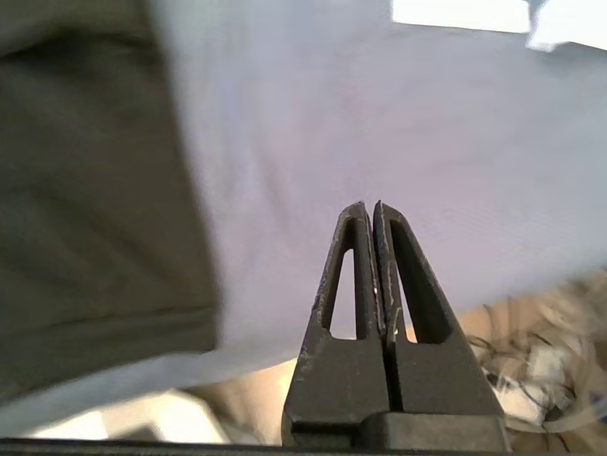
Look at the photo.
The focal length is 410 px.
**Question:** The surface at (459, 90) is how far from the camera?
Options: 19.8cm | 54.5cm | 32.8cm
**Answer:** 54.5cm

**Question:** How much distance separates the camera from the surface at (420, 202)?
Options: 51.1cm | 107.4cm | 473.3cm | 225.4cm
**Answer:** 51.1cm

**Question:** I need to know if the surface at (226, 59) is closer than 70cm to the camera.
Options: No | Yes
**Answer:** Yes

**Question:** Is the surface at (73, 332) further away from the camera than the surface at (530, 72)?
Options: No | Yes
**Answer:** No

**Question:** Estimate depth: the surface at (167, 281).
Options: 21.2cm | 92.9cm | 194.4cm | 44.4cm
**Answer:** 44.4cm

